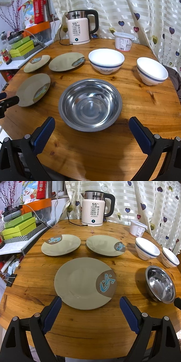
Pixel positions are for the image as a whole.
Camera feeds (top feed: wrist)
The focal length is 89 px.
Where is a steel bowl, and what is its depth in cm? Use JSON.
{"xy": [90, 104], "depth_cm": 20.8}
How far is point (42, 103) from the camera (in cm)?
22.2
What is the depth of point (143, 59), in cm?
24.4
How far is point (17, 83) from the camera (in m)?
0.295
